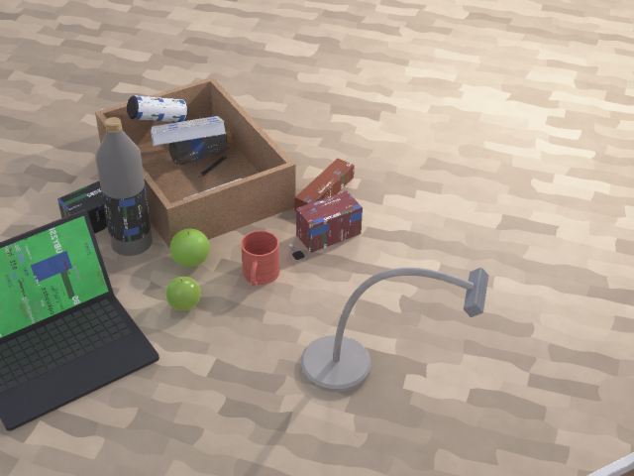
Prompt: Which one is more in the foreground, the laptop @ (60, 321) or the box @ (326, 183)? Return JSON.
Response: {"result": "laptop"}

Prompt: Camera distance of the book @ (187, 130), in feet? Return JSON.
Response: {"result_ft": 6.7}

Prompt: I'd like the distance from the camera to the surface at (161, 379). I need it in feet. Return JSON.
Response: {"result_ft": 5.8}

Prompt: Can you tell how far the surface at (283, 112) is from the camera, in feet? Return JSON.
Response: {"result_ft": 8.0}

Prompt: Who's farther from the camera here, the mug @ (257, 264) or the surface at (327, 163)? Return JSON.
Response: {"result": "surface at (327, 163)"}

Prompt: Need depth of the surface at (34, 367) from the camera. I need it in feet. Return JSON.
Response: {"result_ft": 5.8}

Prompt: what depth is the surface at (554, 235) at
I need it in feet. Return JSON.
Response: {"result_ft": 6.9}

